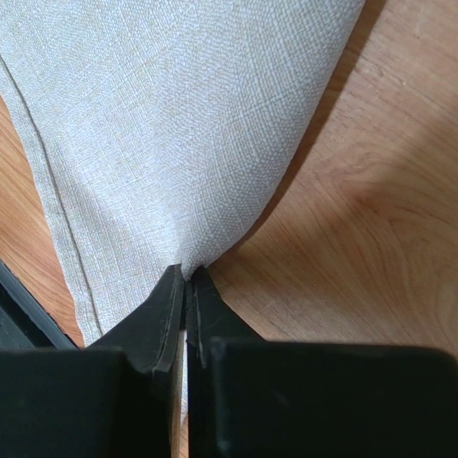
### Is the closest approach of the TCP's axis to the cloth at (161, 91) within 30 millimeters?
no

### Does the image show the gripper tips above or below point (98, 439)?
above

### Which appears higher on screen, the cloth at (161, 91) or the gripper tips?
the cloth at (161, 91)

